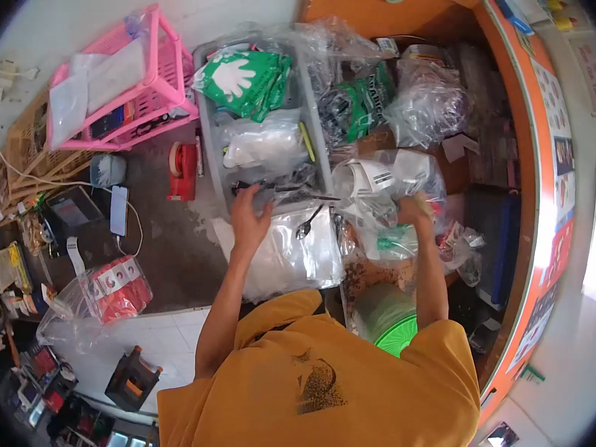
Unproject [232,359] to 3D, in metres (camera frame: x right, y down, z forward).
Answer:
(-0.114, 0.234, 0.334)

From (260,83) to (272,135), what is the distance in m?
0.155

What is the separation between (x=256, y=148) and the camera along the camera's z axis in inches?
21.49

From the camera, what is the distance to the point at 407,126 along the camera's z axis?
1.614ft

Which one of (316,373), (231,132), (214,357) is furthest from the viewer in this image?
(231,132)

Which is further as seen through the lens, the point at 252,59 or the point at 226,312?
the point at 252,59

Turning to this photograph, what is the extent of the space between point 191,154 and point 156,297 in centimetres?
49.2

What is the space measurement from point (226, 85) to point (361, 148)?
417 mm

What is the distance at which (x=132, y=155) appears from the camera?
560 mm

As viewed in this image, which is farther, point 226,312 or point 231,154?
point 231,154

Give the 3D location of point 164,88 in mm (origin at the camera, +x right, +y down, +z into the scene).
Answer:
(-229, -230, 294)

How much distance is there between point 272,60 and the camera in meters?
0.468

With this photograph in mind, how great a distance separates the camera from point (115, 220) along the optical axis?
572 millimetres

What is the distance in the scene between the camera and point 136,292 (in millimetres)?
566

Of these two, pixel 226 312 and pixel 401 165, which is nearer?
pixel 226 312

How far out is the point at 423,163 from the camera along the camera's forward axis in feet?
1.821

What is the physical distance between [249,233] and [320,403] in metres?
0.330

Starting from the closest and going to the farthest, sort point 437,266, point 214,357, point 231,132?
point 214,357, point 437,266, point 231,132

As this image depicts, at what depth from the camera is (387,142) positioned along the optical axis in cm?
65.7

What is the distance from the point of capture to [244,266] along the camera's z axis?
436 mm

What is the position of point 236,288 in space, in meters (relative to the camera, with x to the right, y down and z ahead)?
(-0.119, 0.125, 0.419)

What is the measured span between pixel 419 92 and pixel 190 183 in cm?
65.8

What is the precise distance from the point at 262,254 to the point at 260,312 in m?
0.169
